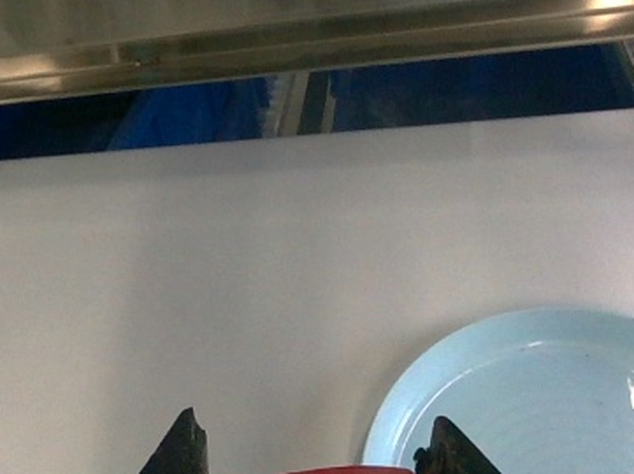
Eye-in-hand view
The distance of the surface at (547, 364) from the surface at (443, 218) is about 4.4 in.
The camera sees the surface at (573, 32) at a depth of 14.9 in.
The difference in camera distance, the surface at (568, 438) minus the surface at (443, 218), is -3.9 in.
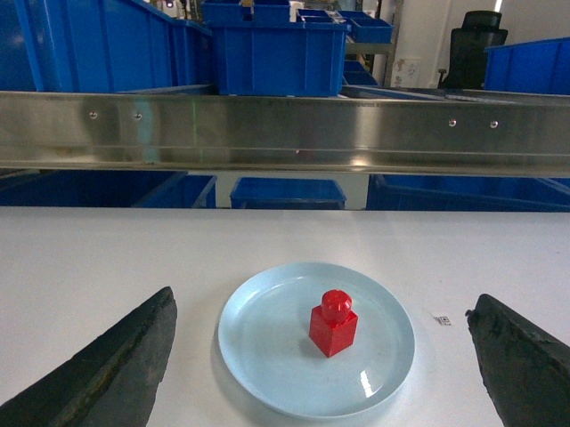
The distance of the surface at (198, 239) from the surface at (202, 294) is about 4.5 in.
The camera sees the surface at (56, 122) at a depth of 17.6 in.
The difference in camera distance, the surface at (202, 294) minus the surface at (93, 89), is -4.5 in.
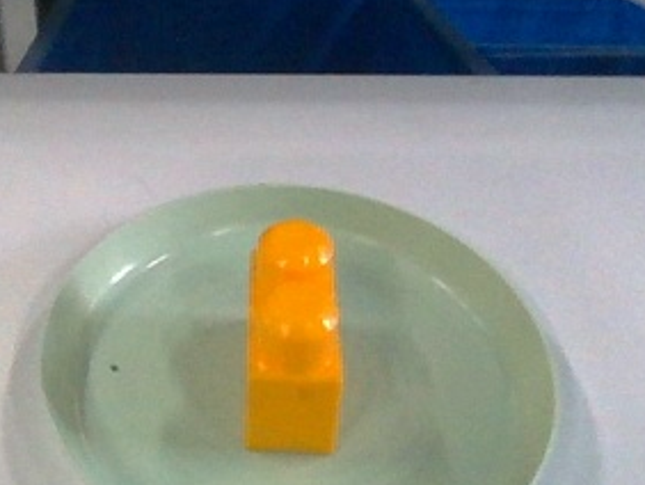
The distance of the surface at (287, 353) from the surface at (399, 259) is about 4.4 in.
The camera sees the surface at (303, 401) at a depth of 11.7 in.
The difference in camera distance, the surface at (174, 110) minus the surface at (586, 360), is 4.8 in.
